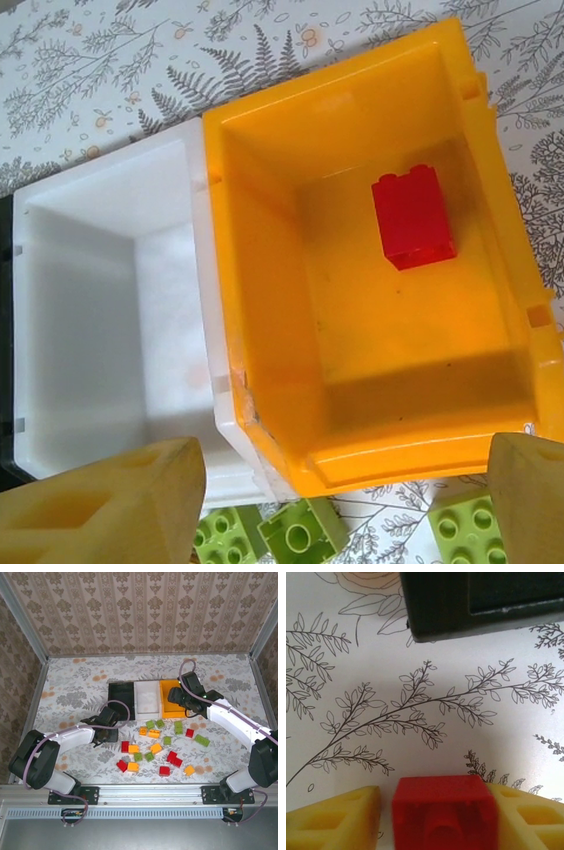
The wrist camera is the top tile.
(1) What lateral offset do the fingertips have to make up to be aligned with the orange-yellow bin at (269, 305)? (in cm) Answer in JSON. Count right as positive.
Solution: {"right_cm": -3.3}
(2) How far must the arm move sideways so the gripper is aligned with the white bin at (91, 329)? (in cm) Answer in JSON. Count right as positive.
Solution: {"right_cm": -14.2}
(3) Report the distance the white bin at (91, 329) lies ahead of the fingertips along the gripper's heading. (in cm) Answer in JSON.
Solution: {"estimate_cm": 15.5}
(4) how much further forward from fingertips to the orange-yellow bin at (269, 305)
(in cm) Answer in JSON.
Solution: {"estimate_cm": 11.5}
